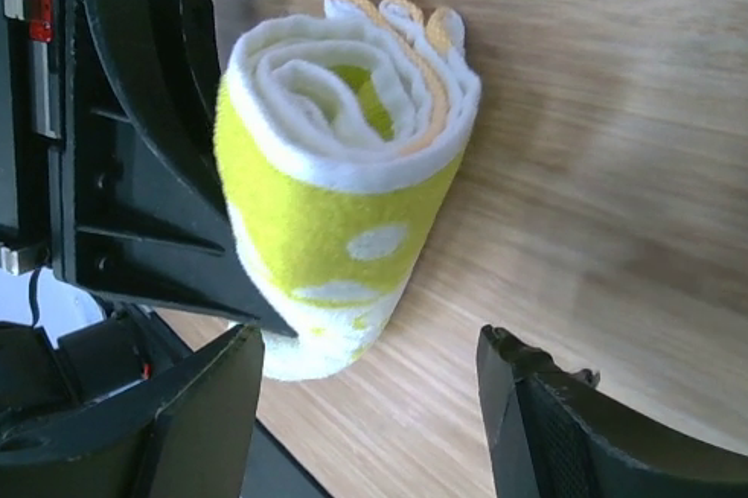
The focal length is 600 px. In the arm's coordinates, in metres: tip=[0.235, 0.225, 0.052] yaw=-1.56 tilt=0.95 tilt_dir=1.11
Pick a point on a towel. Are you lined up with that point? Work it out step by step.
Towel: at (348, 108)
Spot straight below the gripper: (487, 286)
Offset right in the image ≈ -0.013 m
Offset up in the image ≈ 0.055 m
Image right, in the arm's axes = (cos(yaw), sin(yaw)) = (cos(-1.56), sin(-1.56)) = (0.011, -1.000)
Image up, in the arm's axes = (-sin(yaw), cos(yaw)) = (1.000, 0.011)
Move = offset right × image right + offset up × image up = -0.013 × (0.011, -1.000) + 0.055 × (1.000, 0.011) = (0.055, 0.014) m
Target = tip + move = (0.235, 0.225) + (0.055, 0.014) = (0.290, 0.239) m
Distance to move = √(0.055² + 0.014²) = 0.057 m
Lined up (within 0.02 m)? 0.057 ≥ 0.02, so no
